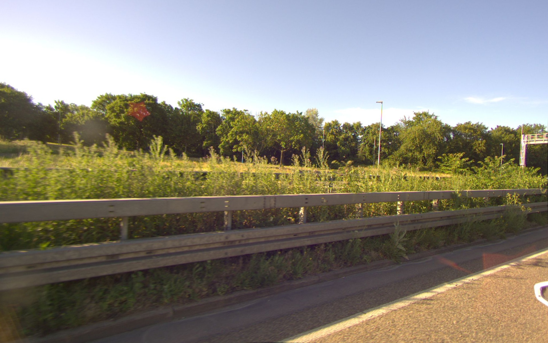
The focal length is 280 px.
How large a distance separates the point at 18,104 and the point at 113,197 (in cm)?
6758

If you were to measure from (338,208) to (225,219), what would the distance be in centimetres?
265

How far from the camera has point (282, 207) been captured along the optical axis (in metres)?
4.78

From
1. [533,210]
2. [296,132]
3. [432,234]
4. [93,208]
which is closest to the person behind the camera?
[93,208]

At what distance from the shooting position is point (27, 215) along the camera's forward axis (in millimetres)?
2647

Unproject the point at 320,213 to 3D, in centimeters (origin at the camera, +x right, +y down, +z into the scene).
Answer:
(72, 63, 459)

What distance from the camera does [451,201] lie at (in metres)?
6.67

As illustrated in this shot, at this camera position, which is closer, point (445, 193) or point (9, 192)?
point (9, 192)

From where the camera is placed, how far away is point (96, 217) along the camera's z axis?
331 centimetres

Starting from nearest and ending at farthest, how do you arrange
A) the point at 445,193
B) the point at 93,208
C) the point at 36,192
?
the point at 93,208, the point at 36,192, the point at 445,193

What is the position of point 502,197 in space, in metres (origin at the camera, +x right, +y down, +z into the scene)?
(6.29, 0.64, 7.82)

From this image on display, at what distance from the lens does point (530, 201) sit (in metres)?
9.09

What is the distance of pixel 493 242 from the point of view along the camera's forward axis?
21.0 ft

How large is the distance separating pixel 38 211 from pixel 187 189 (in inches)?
70.4

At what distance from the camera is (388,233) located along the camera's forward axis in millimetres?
4998

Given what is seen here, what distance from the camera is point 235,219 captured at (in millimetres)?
4318

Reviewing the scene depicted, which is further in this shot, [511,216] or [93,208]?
[511,216]

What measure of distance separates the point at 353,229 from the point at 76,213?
365 centimetres

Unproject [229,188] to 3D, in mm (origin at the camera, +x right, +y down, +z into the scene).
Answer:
(-715, 223, 4351)

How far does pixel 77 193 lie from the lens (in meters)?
3.35

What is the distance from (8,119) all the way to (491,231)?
227ft

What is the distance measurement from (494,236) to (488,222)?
0.38 metres

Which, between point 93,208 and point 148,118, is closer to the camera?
point 93,208
